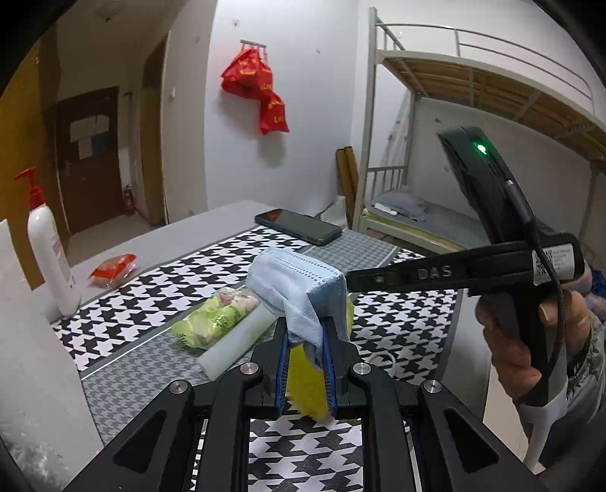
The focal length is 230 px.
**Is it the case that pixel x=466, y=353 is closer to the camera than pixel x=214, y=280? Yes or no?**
Yes

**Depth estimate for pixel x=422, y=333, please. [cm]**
Around 21.9 centimetres

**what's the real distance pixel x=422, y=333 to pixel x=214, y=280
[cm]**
Around 25.7 centimetres

